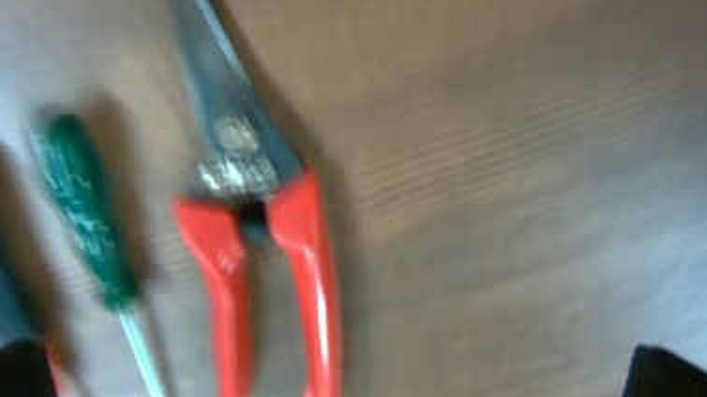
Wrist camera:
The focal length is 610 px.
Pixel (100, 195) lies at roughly 8 inches from the camera.
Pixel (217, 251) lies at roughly 8 inches from the camera.
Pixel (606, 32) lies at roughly 8 inches from the camera.
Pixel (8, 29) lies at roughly 8 inches from the camera.
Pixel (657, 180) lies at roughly 9 inches from the camera.
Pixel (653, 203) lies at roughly 9 inches from the camera.
